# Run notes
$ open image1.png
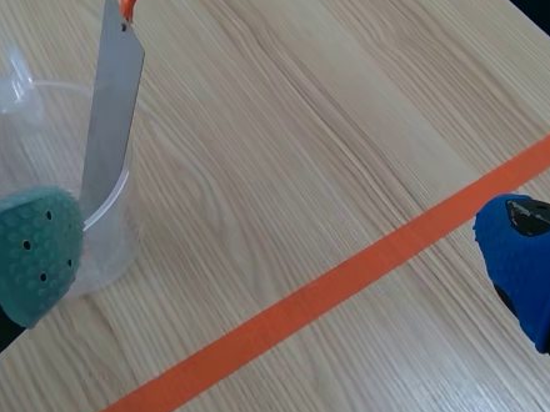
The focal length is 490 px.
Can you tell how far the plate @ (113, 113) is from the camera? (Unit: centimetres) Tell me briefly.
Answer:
The plate @ (113, 113) sits 22.3 centimetres from the camera.
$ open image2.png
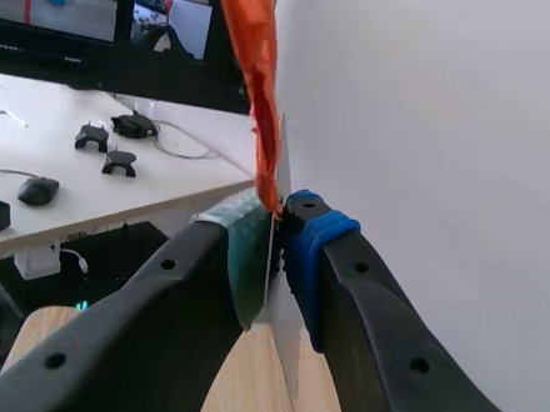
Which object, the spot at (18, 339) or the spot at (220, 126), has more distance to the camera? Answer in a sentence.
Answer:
Given the spot at (18, 339) and the spot at (220, 126), the farther one from the lens is the spot at (220, 126).
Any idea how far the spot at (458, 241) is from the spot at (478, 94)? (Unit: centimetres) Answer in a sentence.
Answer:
Going straight from the spot at (458, 241) to the spot at (478, 94) covers 24.5 centimetres.
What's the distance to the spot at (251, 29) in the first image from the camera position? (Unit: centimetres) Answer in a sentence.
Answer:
The distance between the lens and the spot at (251, 29) in the first image is 39.0 centimetres.
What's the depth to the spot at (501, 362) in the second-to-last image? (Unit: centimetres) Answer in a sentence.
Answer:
The spot at (501, 362) in the second-to-last image has a depth from the camera of 27.6 centimetres.
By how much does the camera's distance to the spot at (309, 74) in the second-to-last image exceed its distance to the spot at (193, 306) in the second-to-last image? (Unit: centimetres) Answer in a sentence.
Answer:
The depth of the spot at (309, 74) in the second-to-last image minus the depth of the spot at (193, 306) in the second-to-last image comes out to 7.9 centimetres.
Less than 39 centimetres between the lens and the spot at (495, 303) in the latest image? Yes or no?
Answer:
no
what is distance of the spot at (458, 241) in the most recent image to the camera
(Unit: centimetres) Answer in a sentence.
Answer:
In camera coordinates, the spot at (458, 241) in the most recent image has a depth of 79.7 centimetres.
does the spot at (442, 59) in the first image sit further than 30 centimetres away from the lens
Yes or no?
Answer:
yes
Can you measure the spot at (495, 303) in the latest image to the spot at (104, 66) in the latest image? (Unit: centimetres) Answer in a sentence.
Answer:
In the real scene, the spot at (495, 303) in the latest image and the spot at (104, 66) in the latest image are separated by 86.9 centimetres, point to point.
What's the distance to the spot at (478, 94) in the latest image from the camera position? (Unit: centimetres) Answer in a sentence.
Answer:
Measured from the camera, the spot at (478, 94) in the latest image is 71.7 centimetres away.
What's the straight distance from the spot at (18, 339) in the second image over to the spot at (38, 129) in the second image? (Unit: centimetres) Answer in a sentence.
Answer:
distance from the spot at (18, 339) in the second image to the spot at (38, 129) in the second image is roughly 71.5 centimetres
